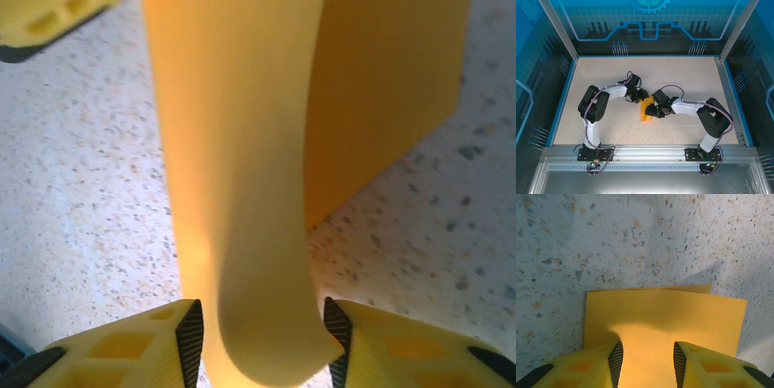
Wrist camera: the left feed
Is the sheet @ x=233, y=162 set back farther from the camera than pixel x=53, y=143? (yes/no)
No.
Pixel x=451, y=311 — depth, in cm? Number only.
8.5
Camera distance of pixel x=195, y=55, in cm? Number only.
10.3
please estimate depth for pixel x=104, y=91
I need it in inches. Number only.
5.3
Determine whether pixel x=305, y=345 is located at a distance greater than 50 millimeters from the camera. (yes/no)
Yes.
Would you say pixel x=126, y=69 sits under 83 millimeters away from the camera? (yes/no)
No.
